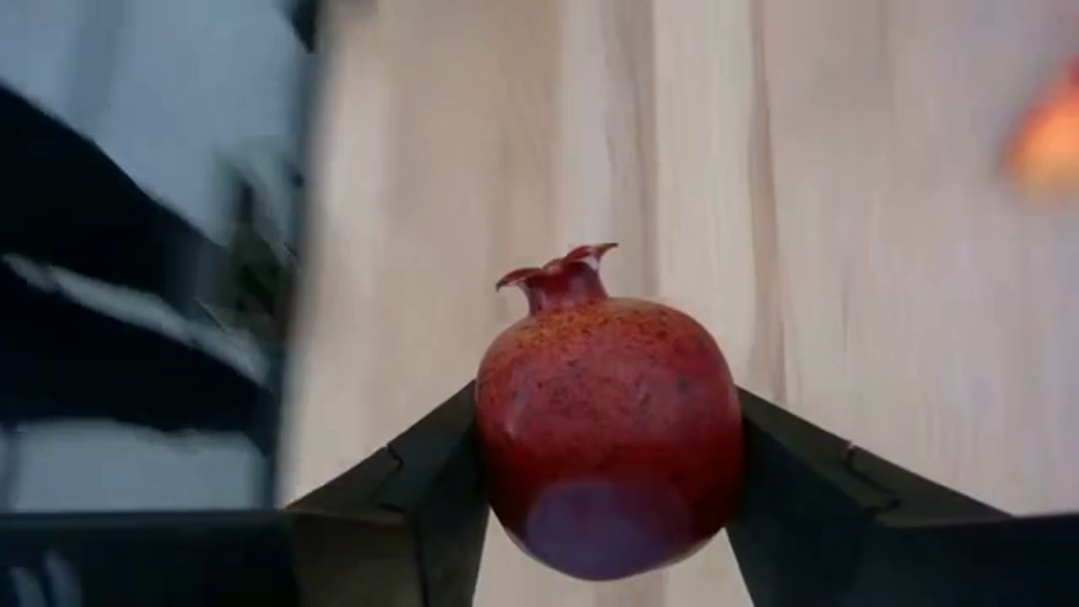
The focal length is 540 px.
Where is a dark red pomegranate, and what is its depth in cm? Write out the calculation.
Position in the image: (609, 412)
Opposite edges: (478, 431), (735, 391)
Apparent span = sqrt((735 - 478)^2 + (431 - 391)^2) = 260 px
Real span ≈ 4.1 cm
Distance = focal length * real span / apparent span = 540 * 4.1 / 260 = 8.5 cm
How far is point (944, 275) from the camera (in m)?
0.194
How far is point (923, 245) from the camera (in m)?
0.198
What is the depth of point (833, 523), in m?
0.062
